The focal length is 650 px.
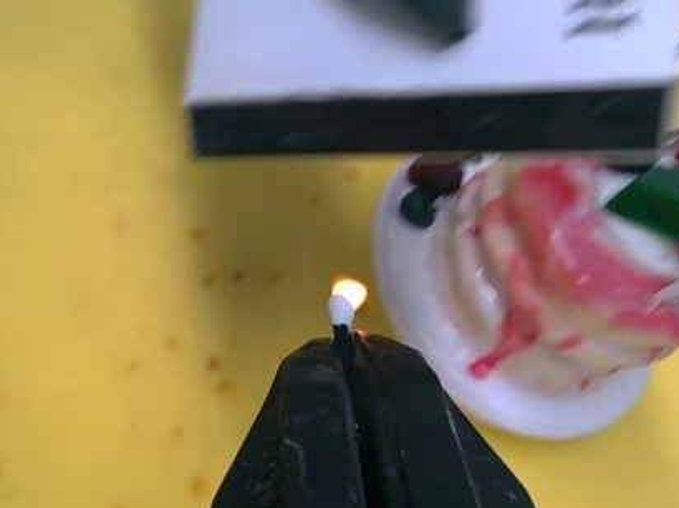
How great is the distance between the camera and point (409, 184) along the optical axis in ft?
0.802

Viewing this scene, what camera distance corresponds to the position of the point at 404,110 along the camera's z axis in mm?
111

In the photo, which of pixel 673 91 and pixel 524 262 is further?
pixel 524 262

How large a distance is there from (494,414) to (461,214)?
0.225 ft

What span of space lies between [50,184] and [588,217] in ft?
0.543

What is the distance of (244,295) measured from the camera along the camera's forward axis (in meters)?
0.217

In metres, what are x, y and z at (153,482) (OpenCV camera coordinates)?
(-0.054, 0.066, 0.181)

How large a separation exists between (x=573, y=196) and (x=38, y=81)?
0.179 metres

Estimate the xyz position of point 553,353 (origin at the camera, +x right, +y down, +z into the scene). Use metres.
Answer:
(0.066, 0.031, 0.205)

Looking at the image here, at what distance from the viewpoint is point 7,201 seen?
19.9cm

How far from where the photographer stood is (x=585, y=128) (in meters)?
0.108

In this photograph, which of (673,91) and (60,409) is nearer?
(673,91)

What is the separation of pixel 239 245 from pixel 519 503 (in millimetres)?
169

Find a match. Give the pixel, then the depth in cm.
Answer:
(340,331), 10.2 cm

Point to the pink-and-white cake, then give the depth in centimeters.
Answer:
[580, 267], 18.6 centimeters

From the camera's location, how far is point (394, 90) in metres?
0.109

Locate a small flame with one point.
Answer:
[348,293]

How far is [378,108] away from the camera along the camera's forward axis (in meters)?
0.111

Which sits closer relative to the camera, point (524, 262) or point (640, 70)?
point (640, 70)

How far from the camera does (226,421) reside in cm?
19.7

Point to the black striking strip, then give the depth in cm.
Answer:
[423, 119], 11.1 cm
